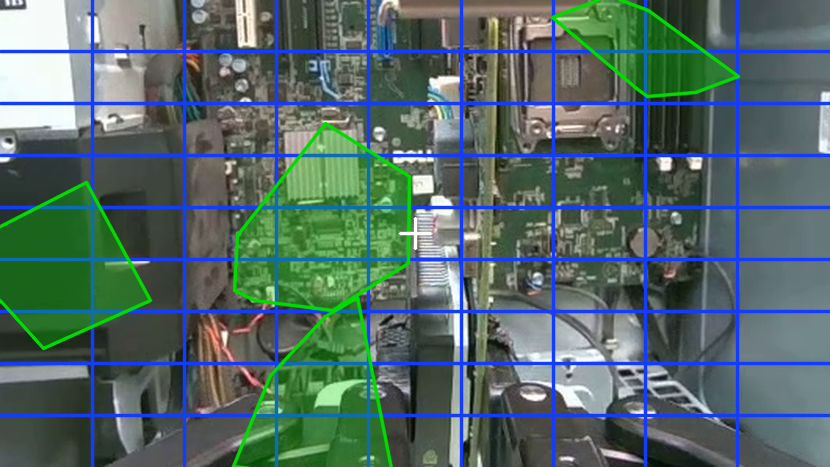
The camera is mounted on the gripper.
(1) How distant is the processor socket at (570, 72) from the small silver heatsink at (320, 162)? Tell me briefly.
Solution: Around 6.5 inches.
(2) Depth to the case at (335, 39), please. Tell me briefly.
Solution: The depth is 14.8 inches.
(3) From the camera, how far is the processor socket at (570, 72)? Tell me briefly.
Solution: Approximately 15.3 inches.
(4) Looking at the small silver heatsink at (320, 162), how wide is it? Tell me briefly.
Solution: About 1.7 inches.
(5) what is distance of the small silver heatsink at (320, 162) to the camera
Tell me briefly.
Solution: 14.9 inches from the camera.
